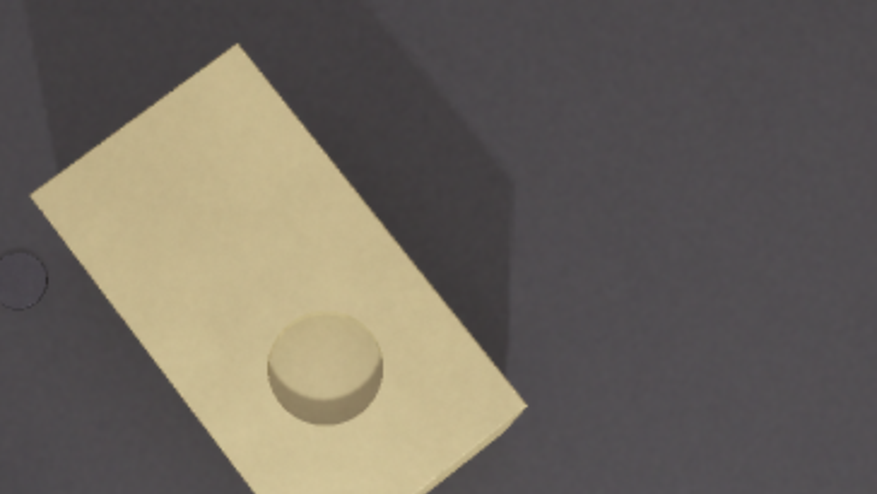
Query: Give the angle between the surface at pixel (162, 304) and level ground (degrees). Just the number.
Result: 0
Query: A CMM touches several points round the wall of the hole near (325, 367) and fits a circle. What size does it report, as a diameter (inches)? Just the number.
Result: 1.3
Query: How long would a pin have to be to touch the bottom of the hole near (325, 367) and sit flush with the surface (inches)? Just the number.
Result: 0.3
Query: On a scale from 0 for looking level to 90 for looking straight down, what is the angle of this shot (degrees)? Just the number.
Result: 78
